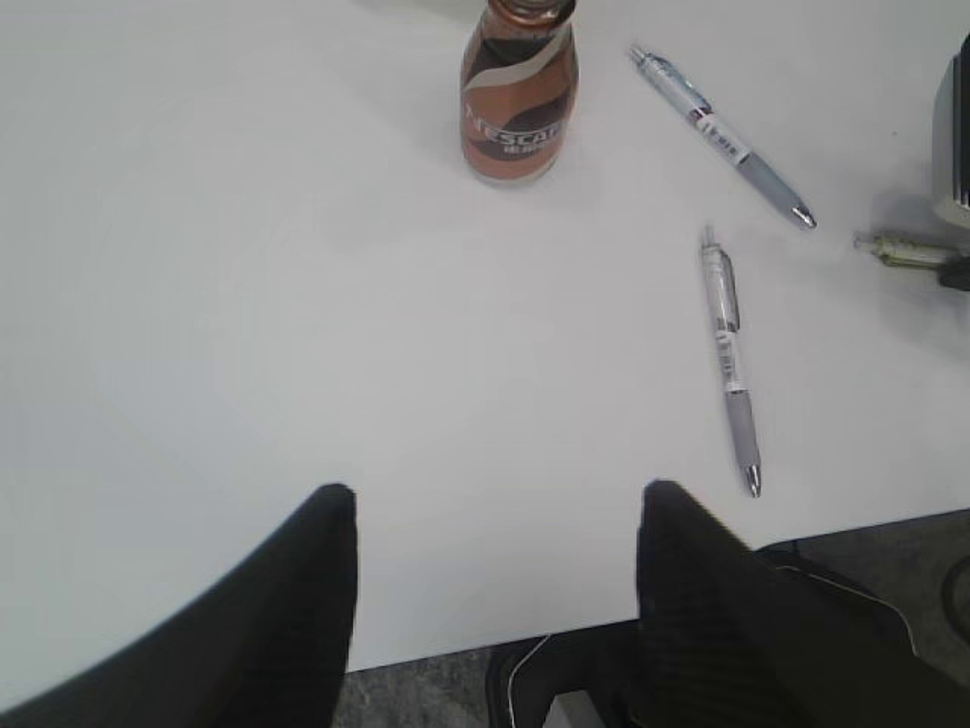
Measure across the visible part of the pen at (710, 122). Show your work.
Real size ≈ 15.1 cm
Edges: (633, 45), (815, 228)
Size in the image = √((815 − 633)² + (228 − 45)²) = 258 px
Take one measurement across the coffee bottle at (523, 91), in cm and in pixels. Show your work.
Real size ≈ 5.4 cm
Edges: (461, 91), (575, 91)
Size in the image = 575 − 461 = 114 px
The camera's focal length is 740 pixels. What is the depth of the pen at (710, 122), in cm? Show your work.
Depth = focal length × real size / size in the image = 740 × 15.1 / 258 = 43.3 cm
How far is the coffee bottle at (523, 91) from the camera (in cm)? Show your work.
Depth = focal length × real size / size in the image = 740 × 5.4 / 114 = 35.1 cm
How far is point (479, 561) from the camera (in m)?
0.381
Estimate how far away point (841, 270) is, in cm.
42.4
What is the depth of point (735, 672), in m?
0.079
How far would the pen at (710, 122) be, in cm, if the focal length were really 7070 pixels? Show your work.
Depth = focal length × real size / size in the image = 7070 × 15.1 / 258 = 413.8 cm
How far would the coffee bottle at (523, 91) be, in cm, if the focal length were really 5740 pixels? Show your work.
Depth = focal length × real size / size in the image = 5740 × 5.4 / 114 = 271.9 cm
